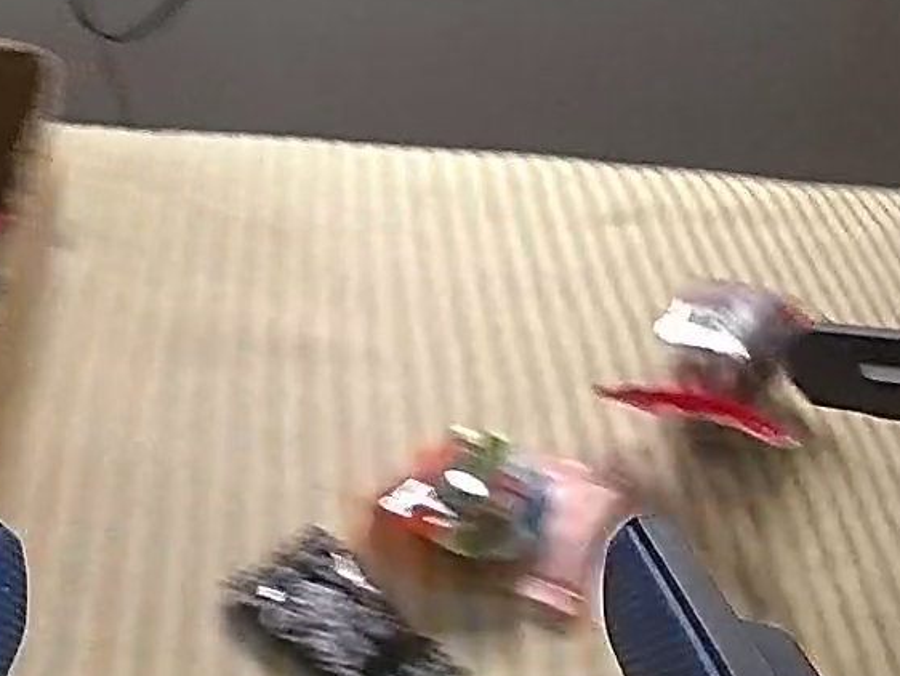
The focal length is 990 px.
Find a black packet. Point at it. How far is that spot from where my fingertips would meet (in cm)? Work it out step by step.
Where the fingertips would meet: pixel (314, 529), depth ≈ 13.1 cm
Black packet: pixel (313, 606), depth ≈ 21.0 cm
Ahead = object depth - fingertip depth = 21.0 - 13.1 = 7.9 cm
Right of the fingertips ≈ 0.0 cm
Down from the fingertips ≈ 3.9 cm
Straight-line distance = sqrt(ahead^2 + right^2 + down^2) = sqrt(7.9^2 + 0.0^2 + 3.9^2) = 8.8 cm
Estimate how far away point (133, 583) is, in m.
0.22
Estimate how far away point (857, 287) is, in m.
0.33
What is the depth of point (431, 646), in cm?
20.7
